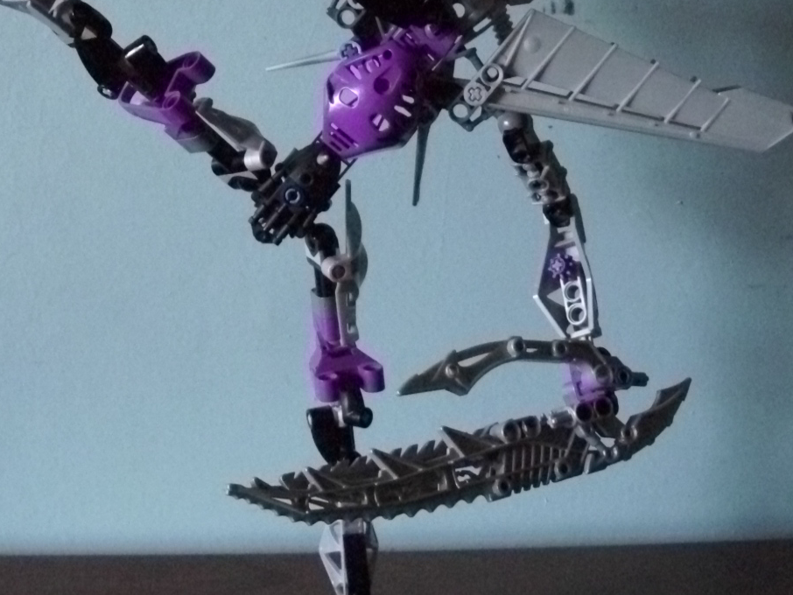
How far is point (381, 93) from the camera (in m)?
0.385
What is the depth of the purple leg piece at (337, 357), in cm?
40.5
